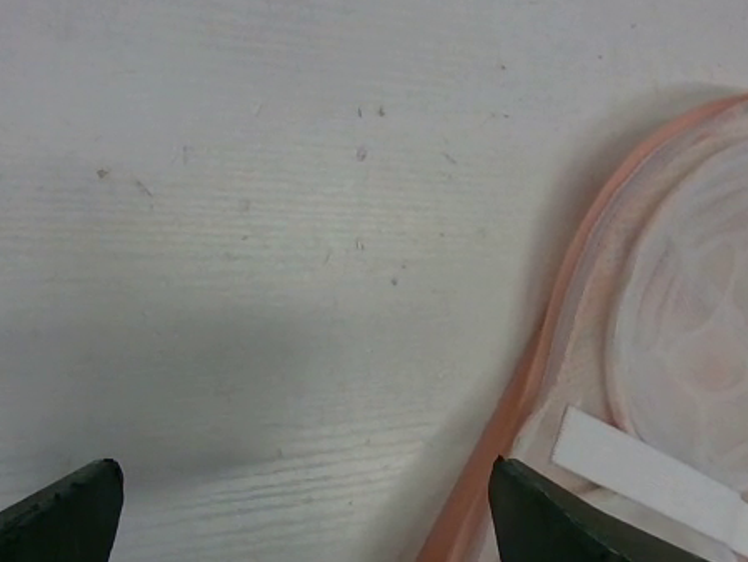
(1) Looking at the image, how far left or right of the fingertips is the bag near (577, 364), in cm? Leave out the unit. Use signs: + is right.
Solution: 9.2
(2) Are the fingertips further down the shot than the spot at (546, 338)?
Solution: yes
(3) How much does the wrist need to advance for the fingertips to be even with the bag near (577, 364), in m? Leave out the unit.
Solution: 0.077
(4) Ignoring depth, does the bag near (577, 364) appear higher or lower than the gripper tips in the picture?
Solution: higher
